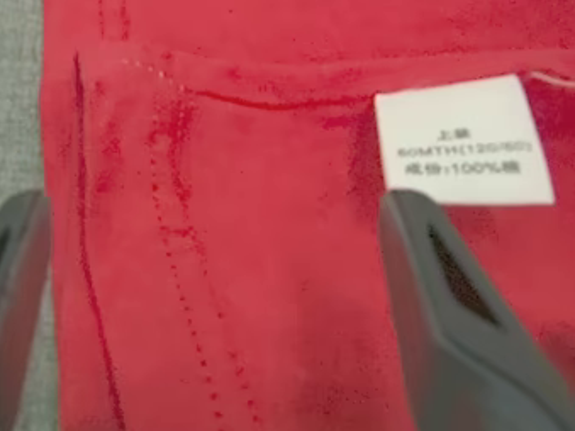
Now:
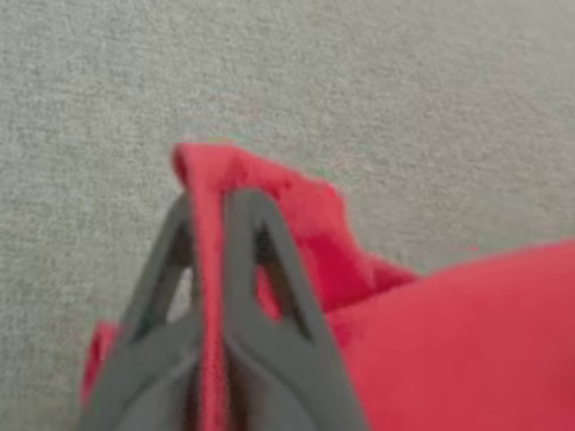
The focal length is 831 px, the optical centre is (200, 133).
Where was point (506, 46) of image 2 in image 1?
out of view
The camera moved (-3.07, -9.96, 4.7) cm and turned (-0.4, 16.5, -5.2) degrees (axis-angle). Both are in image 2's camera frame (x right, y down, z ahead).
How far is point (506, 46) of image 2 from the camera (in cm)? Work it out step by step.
Same point in image 1: out of view, so can't triangulate
Depth ≈ 29.2 cm
